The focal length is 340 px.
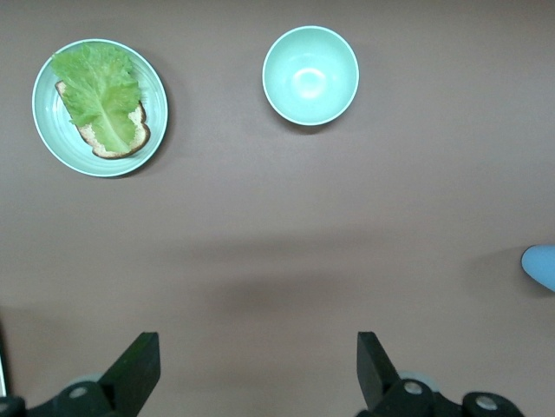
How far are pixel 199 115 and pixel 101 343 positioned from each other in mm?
415

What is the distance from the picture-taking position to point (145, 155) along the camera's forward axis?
1.696 feet

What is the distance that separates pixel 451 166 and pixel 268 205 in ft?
0.987

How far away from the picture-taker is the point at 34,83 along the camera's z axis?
0.516 meters

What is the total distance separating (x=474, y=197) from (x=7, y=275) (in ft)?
2.553

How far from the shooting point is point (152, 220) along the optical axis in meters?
0.542

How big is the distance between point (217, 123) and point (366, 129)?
9.23 inches

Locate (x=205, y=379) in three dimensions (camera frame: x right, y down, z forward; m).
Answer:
(-0.128, 0.288, 0.576)

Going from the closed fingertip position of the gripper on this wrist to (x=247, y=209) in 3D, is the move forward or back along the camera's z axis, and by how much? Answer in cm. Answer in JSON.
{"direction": "forward", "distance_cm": 37.8}

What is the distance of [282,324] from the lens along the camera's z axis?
22.28 inches

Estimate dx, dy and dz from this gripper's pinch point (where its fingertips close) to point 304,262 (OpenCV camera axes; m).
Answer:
(0.051, 0.021, 0.389)

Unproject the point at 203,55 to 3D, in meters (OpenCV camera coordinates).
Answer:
(-0.118, -0.241, 0.513)

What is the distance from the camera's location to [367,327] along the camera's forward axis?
568 mm

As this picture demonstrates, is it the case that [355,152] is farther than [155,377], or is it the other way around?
[355,152]

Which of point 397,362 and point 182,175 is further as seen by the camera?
point 397,362

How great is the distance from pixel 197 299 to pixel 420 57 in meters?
0.524

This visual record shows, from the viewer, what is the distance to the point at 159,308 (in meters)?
0.560

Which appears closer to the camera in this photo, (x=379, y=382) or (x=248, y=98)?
(x=379, y=382)

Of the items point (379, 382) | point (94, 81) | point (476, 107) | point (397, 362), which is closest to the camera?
point (379, 382)

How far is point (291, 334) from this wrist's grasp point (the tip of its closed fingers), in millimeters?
430

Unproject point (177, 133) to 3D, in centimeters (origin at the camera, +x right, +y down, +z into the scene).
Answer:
(-16.1, -12.4, 52.6)

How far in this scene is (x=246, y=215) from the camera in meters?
0.543

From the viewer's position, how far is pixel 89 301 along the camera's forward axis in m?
0.557

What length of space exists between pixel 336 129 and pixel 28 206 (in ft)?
1.669

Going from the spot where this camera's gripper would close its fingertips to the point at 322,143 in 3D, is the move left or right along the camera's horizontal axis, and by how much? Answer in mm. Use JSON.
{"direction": "right", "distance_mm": 76}

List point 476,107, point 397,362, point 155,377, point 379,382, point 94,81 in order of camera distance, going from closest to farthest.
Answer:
point 379,382, point 155,377, point 94,81, point 476,107, point 397,362

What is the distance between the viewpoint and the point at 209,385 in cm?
57.8
